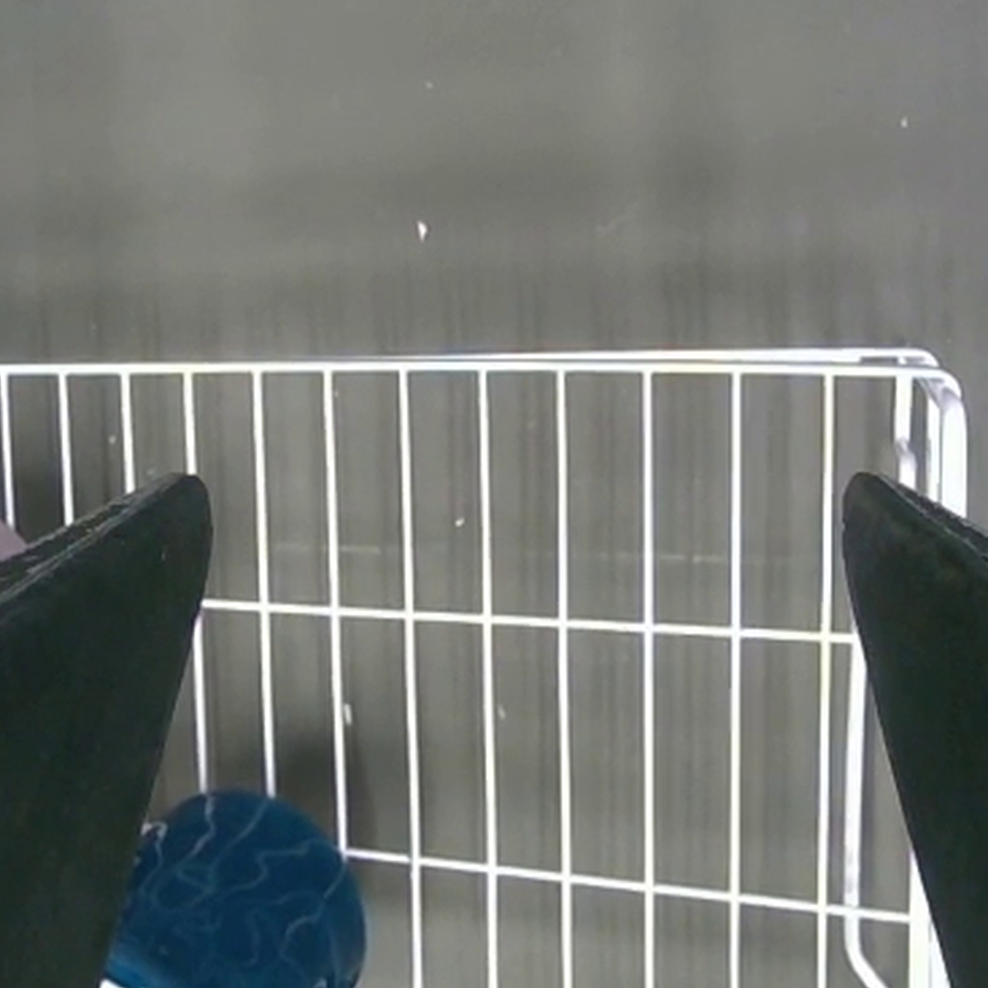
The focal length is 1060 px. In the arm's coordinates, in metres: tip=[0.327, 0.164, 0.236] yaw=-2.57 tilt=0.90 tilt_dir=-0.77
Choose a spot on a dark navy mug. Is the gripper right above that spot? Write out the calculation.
Dark navy mug: pixel (241, 902)
Going straight down, the gripper lands at: (705, 408)
Error right in the picture: about -0.129 m
Error up in the picture: about -0.149 m
Picture right, in the arm's axes = (cos(yaw), sin(yaw)) = (cos(-2.57), sin(-2.57)) = (-0.841, -0.541)
Picture up, in the arm's axes = (-sin(yaw), cos(yaw)) = (0.541, -0.841)
Move = error right * picture right + error up * picture up = -0.129 * (-0.841, -0.541) + (-0.149) * (0.541, -0.841) = (0.028, 0.195) m
Target = tip + move = (0.327, 0.164) + (0.028, 0.195) = (0.355, 0.359) m
Length of the move = sqrt(0.028^2 + 0.195^2) = 0.197 m
Lined up (within 0.02 m)? 0.197 >= 0.02, so no
